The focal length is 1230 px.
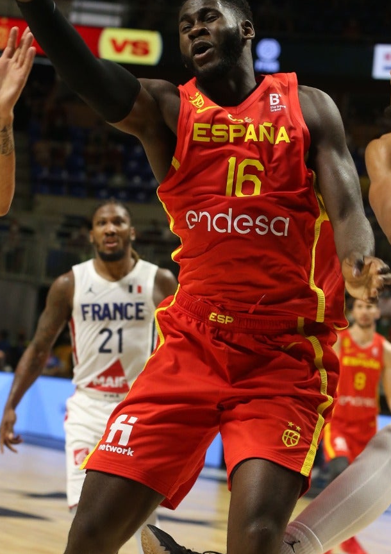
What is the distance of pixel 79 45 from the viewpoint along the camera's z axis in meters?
3.71

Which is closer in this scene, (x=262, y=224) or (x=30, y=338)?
(x=262, y=224)

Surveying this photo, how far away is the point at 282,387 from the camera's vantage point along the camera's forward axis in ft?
12.2

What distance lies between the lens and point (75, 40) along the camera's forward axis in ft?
12.1

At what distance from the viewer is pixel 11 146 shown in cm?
386

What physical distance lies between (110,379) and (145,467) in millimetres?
3324

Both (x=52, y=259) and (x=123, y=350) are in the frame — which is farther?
(x=52, y=259)

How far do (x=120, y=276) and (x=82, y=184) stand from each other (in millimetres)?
15653

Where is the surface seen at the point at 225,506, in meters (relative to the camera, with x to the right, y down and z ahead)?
(0.31, 2.31, 12.43)

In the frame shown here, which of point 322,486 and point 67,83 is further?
point 322,486

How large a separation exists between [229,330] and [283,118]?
69cm

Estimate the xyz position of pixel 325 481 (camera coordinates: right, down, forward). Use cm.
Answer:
(142, 223, 1343)

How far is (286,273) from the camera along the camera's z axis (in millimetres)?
3770

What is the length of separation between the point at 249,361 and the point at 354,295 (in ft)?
1.47

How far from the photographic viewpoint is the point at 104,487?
360 cm

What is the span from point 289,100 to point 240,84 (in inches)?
7.1

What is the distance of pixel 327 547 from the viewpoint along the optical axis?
3.89 metres

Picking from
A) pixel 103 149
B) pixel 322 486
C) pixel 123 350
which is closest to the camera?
pixel 123 350

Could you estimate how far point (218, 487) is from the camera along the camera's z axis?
14406mm

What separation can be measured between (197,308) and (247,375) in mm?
262

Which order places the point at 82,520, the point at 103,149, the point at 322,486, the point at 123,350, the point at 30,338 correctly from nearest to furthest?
1. the point at 82,520
2. the point at 123,350
3. the point at 322,486
4. the point at 30,338
5. the point at 103,149

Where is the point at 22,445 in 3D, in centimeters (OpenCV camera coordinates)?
(-232, 227, 1672)

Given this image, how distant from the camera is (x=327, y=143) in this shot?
152 inches
